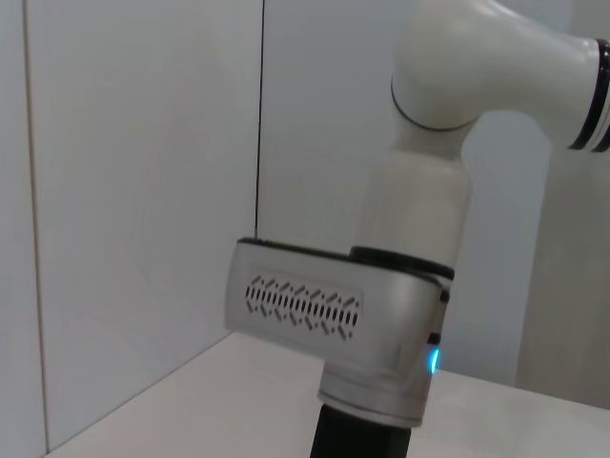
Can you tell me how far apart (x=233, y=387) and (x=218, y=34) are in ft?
1.384

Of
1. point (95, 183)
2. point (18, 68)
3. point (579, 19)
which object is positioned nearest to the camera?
point (18, 68)

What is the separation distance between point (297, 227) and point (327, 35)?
0.860 feet

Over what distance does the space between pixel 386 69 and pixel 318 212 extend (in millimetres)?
211

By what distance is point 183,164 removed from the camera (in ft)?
2.205

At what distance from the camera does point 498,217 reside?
74.1 centimetres

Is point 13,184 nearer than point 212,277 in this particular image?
Yes

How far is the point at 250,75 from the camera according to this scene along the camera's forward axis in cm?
77.6

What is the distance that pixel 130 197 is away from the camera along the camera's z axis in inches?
23.50

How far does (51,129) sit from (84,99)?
45mm

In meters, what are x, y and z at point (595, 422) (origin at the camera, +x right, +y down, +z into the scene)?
(0.338, 0.217, 0.667)

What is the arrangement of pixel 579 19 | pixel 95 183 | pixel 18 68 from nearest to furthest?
1. pixel 18 68
2. pixel 95 183
3. pixel 579 19

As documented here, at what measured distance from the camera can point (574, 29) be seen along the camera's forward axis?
67.9 centimetres

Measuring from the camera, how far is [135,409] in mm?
637

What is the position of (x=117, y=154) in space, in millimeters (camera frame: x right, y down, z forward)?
(-177, -76, 571)

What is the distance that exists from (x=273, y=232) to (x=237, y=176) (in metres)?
0.105

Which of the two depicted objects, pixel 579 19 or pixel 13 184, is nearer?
pixel 13 184

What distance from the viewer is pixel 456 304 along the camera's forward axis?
780mm

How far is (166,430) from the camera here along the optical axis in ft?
1.979

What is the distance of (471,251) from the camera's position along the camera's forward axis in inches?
29.90

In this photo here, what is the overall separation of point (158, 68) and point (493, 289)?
0.493m

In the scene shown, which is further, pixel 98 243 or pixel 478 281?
pixel 478 281

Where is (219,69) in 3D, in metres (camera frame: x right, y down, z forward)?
(-0.096, -0.198, 0.711)
